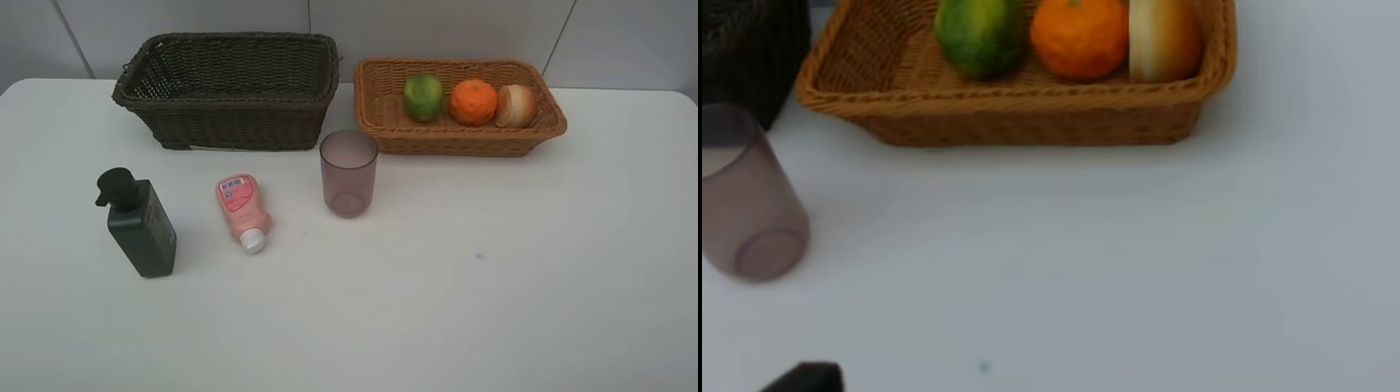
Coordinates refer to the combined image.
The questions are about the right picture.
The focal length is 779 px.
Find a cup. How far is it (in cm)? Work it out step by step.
Position in the image: (747, 209)
Edge pixels: (755, 122), (755, 282)
Size in the image = 282 - 122 = 160 px
Actual size ≈ 9.1 cm
Depth = focal length × actual size / size in the image = 779 × 9.1 / 160 = 44.3 cm
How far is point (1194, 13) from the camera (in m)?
0.505
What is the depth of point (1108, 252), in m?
0.438
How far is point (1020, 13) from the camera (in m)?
0.527
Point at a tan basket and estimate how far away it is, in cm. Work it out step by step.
Position in the image: (1028, 117)
Edge pixels: (815, 49), (1237, 40)
Size in the image = √((1237 - 815)² + (49 - 40)²) = 422 px
Actual size ≈ 26.1 cm
Depth = focal length × actual size / size in the image = 779 × 26.1 / 422 = 48.2 cm
